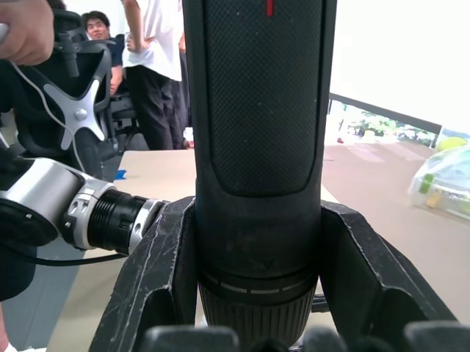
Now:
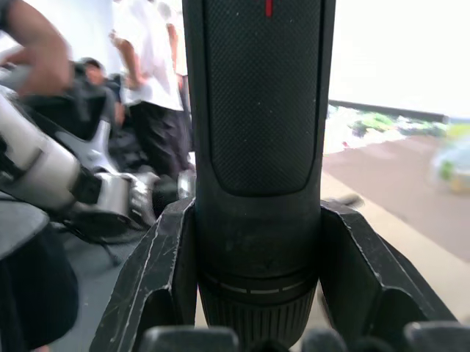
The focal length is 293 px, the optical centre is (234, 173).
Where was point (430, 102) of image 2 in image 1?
[431, 110]
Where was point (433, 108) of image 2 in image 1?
[433, 117]
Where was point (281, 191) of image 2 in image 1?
on the gripper
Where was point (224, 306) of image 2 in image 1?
on the gripper
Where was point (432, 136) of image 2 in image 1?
[425, 145]
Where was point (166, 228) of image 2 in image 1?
on the gripper
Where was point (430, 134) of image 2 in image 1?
[424, 144]
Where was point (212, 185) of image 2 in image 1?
on the gripper
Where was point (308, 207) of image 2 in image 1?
on the gripper
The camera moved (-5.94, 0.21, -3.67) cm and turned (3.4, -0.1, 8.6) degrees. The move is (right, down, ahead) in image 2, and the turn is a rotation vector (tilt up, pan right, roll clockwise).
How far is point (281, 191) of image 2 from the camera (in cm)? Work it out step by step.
In image 1: it moves with the camera, so can't triangulate
Depth ~ 6.7 cm
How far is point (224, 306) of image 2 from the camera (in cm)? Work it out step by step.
In image 1: it moves with the camera, so can't triangulate
Depth ~ 8.1 cm
